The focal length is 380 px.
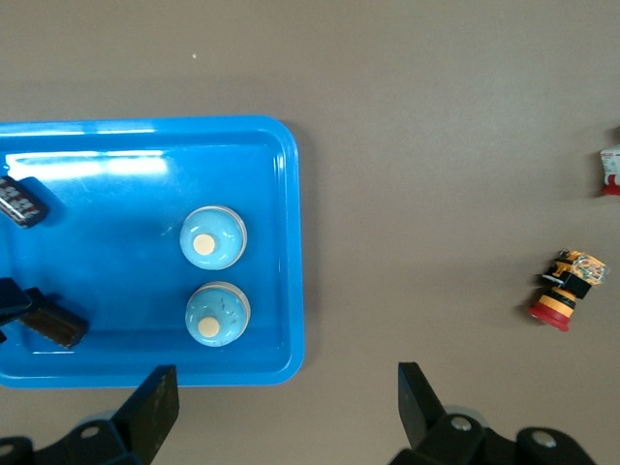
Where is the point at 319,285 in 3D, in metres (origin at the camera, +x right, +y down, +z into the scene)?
(0.007, 0.054, 0.393)

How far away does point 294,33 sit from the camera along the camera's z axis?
352 mm

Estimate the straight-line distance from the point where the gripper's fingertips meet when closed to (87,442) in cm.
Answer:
8.2

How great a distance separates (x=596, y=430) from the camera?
0.416m

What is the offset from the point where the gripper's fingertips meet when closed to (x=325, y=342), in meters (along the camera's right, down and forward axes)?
(0.025, 0.057, 0.240)

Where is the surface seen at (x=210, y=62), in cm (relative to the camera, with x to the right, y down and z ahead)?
(-9.7, -16.5, 35.8)

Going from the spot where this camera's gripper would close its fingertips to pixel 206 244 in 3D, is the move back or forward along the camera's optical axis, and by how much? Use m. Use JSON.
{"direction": "forward", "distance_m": 0.177}

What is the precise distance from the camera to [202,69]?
359mm

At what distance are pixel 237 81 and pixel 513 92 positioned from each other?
0.266 meters

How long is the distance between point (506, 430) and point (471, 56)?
1.315ft

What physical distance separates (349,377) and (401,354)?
0.205 feet

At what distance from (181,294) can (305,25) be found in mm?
294

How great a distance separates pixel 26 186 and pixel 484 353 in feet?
1.671

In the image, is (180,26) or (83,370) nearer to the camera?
(180,26)

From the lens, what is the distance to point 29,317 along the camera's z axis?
14.57 inches

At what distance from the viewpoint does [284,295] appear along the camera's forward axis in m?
0.375

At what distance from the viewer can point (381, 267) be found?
38.9cm

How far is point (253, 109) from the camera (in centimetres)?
36.4

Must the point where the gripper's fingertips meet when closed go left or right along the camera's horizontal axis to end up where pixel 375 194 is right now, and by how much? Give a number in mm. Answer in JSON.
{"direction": "right", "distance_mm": 74}

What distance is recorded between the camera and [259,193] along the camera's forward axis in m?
0.375

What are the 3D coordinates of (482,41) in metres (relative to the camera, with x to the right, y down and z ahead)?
(0.161, -0.182, 0.350)

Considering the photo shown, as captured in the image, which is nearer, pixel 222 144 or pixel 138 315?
pixel 222 144

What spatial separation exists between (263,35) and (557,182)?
12.67 inches

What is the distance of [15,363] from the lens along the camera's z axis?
1.303 feet

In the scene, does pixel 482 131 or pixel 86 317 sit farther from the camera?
pixel 86 317
